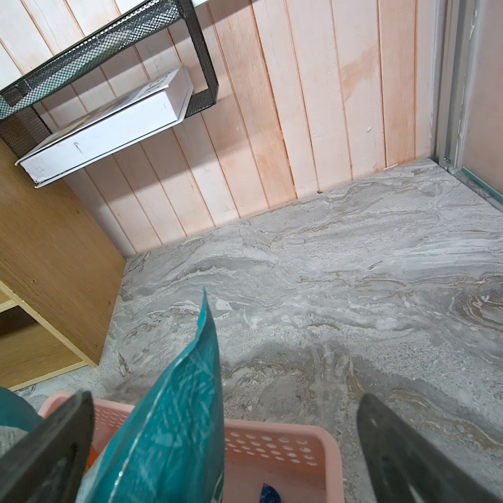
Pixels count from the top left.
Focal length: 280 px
The gripper is lined up with the pink basket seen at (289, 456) once it moves 6 centimeters to the right and 19 centimeters down.
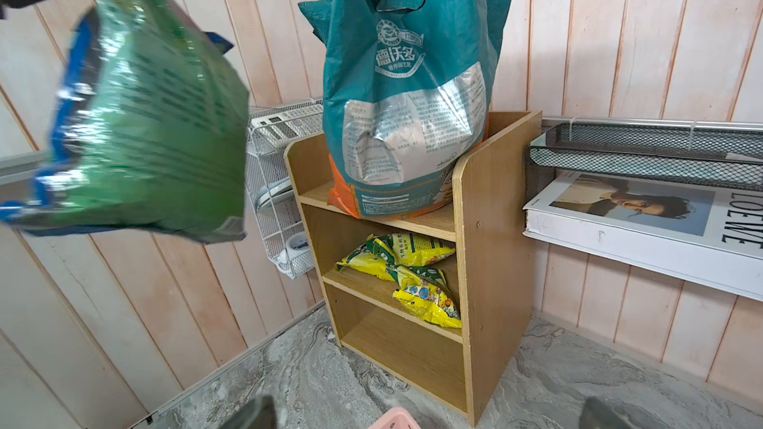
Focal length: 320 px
The gripper is lined up with the teal fertilizer bag seen at (411, 21) once it moves 2 centimeters to the left and 11 centimeters up.
